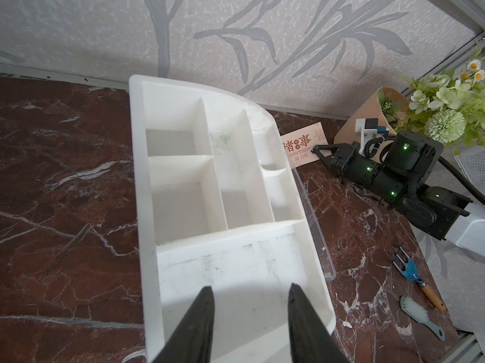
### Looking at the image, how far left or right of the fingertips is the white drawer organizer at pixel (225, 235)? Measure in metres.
0.021 m to the left.

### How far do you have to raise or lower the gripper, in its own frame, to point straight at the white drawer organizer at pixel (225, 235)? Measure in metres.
0.025 m down.

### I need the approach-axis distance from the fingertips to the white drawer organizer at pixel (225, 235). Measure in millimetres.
68 mm.

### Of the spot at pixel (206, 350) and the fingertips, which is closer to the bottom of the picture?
The spot at pixel (206, 350).

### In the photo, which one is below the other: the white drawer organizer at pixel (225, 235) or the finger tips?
The finger tips.

